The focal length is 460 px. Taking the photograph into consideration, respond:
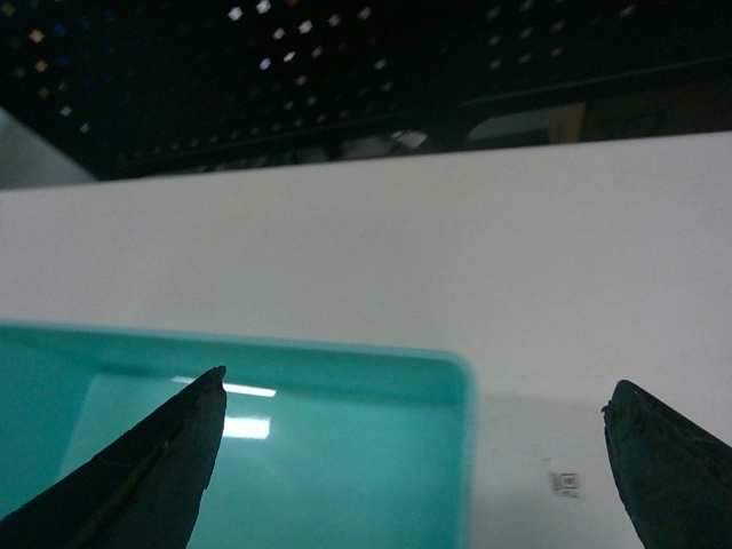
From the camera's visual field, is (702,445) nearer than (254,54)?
Yes

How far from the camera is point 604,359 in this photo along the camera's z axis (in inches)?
10.76

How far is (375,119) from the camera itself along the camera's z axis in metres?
0.629

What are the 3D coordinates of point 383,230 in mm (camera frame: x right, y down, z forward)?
(7, -42, 360)

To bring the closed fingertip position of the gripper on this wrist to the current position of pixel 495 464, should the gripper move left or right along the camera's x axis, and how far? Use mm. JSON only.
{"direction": "right", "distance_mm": 61}

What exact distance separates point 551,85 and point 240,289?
40.9 centimetres

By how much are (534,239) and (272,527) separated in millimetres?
258

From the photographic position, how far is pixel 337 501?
11.16 inches

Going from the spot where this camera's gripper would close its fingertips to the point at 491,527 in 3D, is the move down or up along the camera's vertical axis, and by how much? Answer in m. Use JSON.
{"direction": "down", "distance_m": 0.112}

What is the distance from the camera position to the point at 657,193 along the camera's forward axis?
1.015 feet

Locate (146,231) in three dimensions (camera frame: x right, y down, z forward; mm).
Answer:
(-224, -52, 450)

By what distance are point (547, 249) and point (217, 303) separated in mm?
256

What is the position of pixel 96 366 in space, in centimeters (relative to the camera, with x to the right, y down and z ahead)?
(-21.9, 6.5, 35.9)

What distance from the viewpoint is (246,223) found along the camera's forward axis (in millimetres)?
416

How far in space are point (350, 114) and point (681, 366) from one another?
0.521 m

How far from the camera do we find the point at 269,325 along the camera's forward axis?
0.350m

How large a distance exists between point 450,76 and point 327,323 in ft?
1.267

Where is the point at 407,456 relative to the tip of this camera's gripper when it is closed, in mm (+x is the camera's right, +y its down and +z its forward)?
(12, 84, 180)

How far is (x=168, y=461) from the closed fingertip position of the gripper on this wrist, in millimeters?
50

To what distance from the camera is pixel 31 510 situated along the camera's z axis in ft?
0.205

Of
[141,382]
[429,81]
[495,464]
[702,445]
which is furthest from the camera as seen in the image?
[429,81]

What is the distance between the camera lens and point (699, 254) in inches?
11.11

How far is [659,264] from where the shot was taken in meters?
0.287

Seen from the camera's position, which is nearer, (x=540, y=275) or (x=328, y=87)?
(x=540, y=275)

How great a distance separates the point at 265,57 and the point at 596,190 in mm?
470

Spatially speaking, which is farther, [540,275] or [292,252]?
[292,252]

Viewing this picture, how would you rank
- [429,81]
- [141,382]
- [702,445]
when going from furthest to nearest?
[429,81], [141,382], [702,445]
